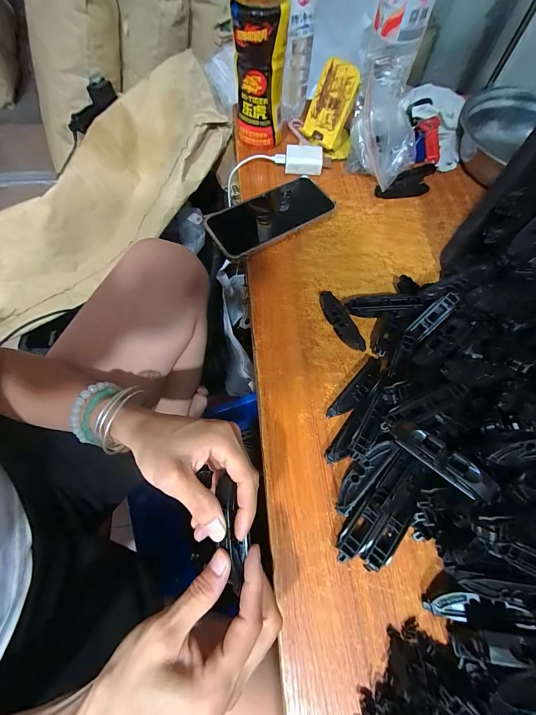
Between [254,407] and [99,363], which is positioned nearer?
[99,363]

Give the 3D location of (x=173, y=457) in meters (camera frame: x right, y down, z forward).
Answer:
(-0.067, 0.071, 0.209)

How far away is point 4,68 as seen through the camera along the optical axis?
4.724 feet

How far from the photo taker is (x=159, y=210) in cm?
61.7

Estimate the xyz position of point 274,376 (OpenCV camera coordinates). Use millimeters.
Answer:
(7, 20, 313)

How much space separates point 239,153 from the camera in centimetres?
48.2

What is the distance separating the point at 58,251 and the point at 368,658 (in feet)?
2.72

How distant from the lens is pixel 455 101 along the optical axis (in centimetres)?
45.3

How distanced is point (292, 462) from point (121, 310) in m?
0.24

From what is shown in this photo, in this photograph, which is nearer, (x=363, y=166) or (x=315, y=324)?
(x=315, y=324)

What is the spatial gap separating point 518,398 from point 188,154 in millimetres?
614

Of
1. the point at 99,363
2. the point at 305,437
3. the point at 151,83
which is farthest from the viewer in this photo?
the point at 151,83

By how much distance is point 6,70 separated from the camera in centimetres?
146.1

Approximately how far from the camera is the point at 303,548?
9.89 inches

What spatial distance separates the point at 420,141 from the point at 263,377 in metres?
0.43

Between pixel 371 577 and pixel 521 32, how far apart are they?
5.100 feet

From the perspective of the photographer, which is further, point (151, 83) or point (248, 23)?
point (151, 83)

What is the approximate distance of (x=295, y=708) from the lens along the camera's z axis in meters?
0.21

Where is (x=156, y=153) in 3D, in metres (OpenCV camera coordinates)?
(-0.239, -0.435, 0.631)

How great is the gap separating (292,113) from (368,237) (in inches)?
11.91

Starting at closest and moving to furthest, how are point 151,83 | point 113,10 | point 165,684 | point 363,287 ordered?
1. point 165,684
2. point 363,287
3. point 151,83
4. point 113,10

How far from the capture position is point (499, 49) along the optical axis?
97.7cm

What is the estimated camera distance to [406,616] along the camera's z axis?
233 mm
